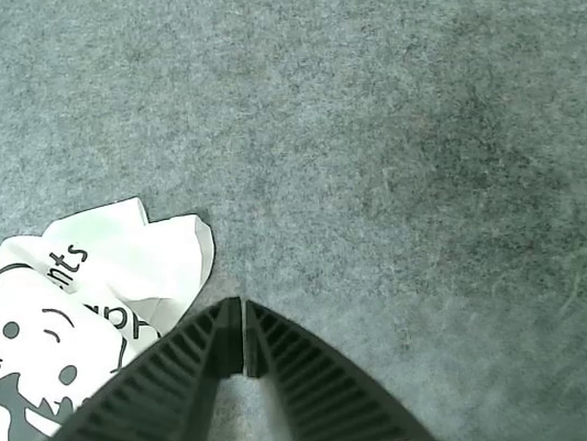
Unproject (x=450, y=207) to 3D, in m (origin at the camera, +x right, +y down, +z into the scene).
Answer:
(0.089, -0.007, 0.287)

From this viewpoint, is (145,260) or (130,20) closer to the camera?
(145,260)

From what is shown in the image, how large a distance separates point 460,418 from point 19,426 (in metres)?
0.243

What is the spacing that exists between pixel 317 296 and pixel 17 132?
237 millimetres

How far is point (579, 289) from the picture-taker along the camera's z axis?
10.72 inches

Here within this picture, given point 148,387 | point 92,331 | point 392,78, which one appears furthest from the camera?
point 392,78

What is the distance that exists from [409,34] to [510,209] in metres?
0.119

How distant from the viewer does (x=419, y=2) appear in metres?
0.305

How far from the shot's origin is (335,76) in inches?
12.12

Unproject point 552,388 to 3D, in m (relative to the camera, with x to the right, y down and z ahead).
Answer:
(0.136, 0.089, 0.269)

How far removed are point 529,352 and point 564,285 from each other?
4.0 cm

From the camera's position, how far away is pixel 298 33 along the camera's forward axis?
31.5cm

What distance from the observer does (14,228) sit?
1.085 ft

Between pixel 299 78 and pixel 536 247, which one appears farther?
pixel 299 78

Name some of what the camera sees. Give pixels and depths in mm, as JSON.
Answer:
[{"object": "crumpled white shirt", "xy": [63, 327], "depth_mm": 262}]

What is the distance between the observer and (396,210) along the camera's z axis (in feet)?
0.958

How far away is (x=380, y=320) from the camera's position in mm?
286

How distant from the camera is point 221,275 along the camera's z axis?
30.4cm
